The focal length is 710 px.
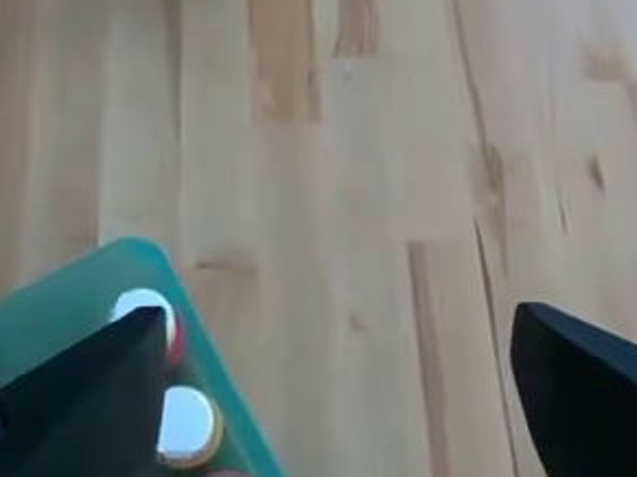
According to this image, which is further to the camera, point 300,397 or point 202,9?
point 202,9

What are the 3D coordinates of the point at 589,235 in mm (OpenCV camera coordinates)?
(164, -2, 439)

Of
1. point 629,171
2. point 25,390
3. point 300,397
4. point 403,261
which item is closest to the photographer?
point 25,390

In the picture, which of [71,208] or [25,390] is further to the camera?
[71,208]

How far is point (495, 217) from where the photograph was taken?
43.5cm

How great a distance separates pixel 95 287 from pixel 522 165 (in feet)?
0.877

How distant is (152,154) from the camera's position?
0.423 metres

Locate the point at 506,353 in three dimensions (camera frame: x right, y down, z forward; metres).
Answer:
(0.105, 0.064, 0.406)

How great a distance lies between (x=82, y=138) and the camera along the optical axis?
1.381 feet

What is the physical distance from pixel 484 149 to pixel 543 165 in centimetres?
3.8

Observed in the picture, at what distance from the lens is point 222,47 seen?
45.5 centimetres

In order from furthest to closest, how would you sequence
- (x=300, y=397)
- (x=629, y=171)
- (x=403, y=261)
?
1. (x=629, y=171)
2. (x=403, y=261)
3. (x=300, y=397)

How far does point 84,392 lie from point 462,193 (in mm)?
383

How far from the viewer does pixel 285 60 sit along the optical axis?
45.7 cm

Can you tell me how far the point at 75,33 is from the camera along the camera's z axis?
44.5 centimetres

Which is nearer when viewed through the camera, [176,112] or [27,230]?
[27,230]

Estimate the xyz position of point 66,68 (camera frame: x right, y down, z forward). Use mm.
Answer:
(-158, -106, 436)

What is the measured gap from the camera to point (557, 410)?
0.312 feet

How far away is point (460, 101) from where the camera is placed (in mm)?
462

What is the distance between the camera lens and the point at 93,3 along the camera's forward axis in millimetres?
456

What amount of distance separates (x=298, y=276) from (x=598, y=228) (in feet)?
0.614

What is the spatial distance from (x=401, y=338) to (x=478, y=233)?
0.082 m

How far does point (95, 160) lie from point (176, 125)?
53mm
